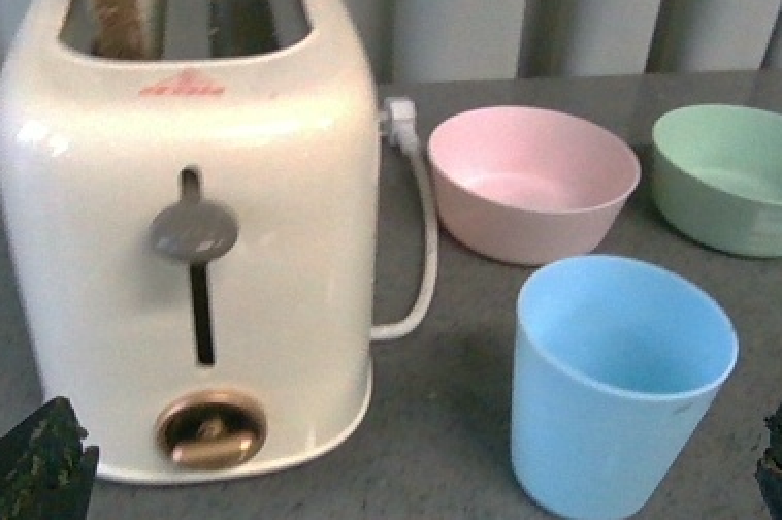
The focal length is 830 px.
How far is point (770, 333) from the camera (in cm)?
41.1
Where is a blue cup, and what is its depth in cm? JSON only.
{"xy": [624, 358], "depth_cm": 32.6}
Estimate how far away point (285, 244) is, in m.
0.255
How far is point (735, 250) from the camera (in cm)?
45.9
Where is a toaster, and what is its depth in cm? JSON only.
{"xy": [188, 188], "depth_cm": 23.7}
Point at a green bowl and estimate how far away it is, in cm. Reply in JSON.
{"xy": [739, 157], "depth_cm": 53.1}
